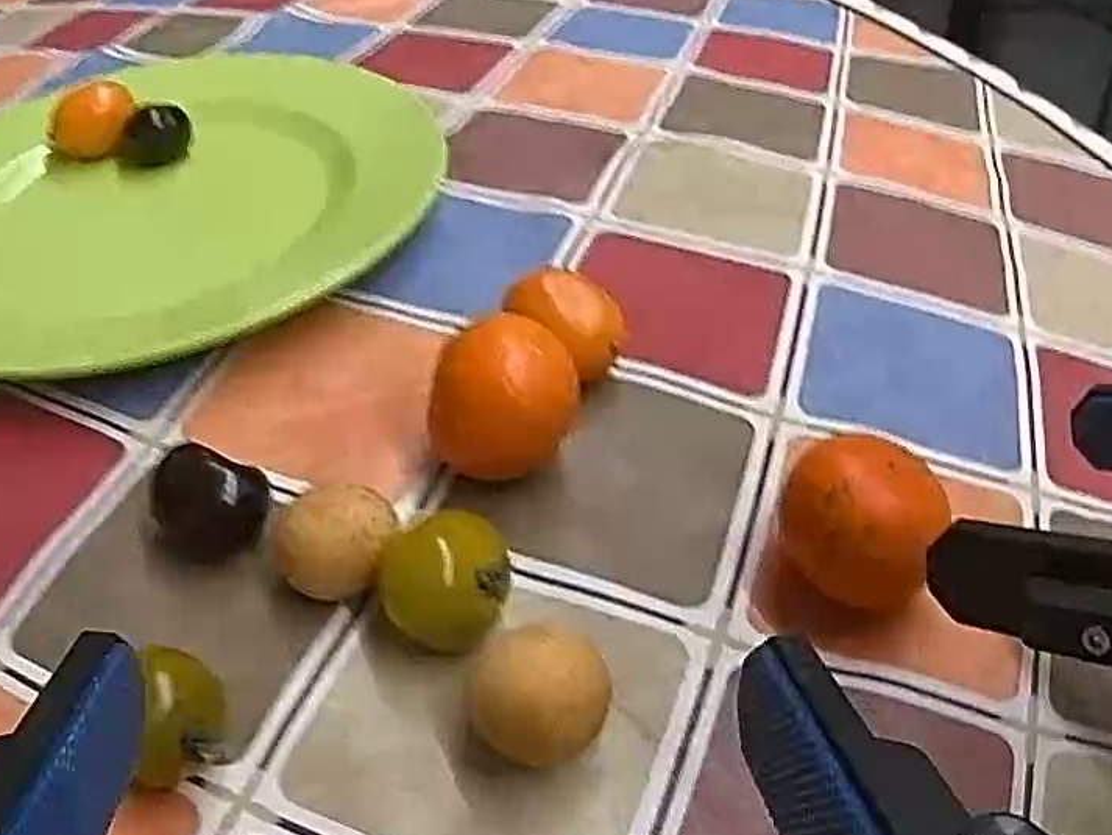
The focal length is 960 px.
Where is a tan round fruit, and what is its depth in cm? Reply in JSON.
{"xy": [534, 684], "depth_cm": 16.9}
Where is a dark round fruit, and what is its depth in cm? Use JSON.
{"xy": [205, 501], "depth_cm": 21.1}
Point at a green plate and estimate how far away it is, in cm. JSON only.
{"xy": [14, 261], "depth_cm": 31.4}
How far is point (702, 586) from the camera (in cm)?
20.8
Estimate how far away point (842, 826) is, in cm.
8.1
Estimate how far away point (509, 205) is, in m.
0.33
